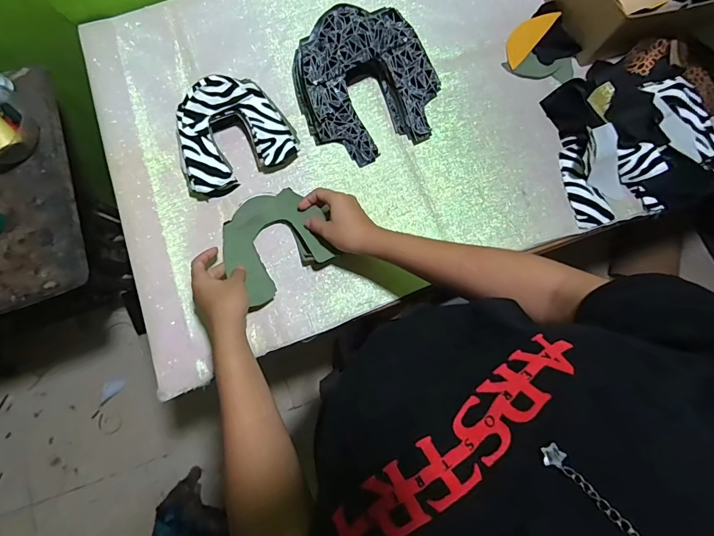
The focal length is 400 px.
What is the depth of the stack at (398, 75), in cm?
58.8
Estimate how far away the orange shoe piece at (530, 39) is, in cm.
63.2
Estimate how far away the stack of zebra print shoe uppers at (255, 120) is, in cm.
59.1
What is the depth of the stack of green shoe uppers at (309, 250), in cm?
55.9
